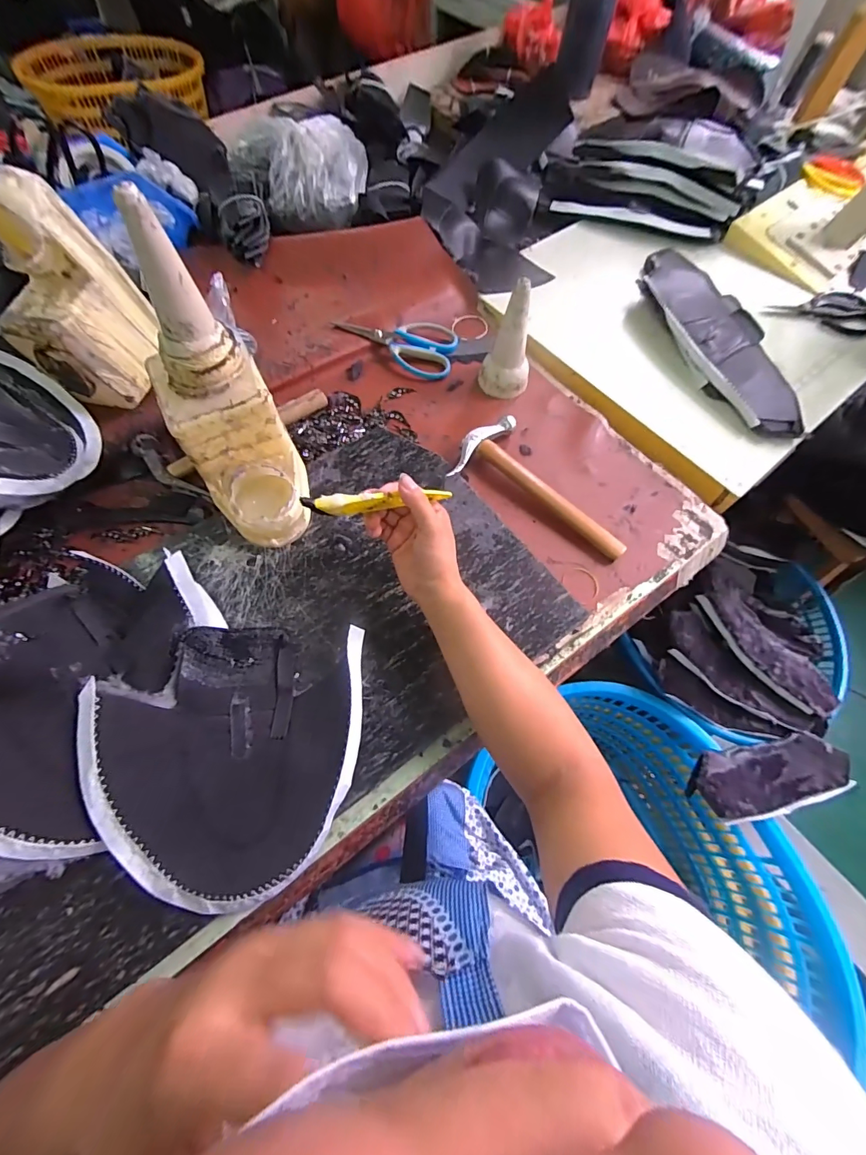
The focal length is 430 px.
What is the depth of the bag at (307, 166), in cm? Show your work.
Edge pixels: (231, 170), (367, 170)
Actual size ≈ 23.0 cm
Apparent size = 367 − 231 = 136 px
Distance from the camera = focal length × actual size / apparent size = 430 × 23.0 / 136 = 72.7 cm
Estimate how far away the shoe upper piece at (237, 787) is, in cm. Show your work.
Edge pixels: (219, 627), (219, 915)
Actual size ≈ 24.9 cm
Apparent size = 915 − 627 = 288 px
Distance from the camera = focal length × actual size / apparent size = 430 × 24.9 / 288 = 37.2 cm
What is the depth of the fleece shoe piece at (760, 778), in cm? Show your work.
Edge pixels: (685, 794), (849, 761)
Actual size ≈ 27.0 cm
Apparent size = √((849 − 685)² + (794 − 761)²) = 167 px
Distance from the camera = focal length × actual size / apparent size = 430 × 27.0 / 167 = 69.5 cm
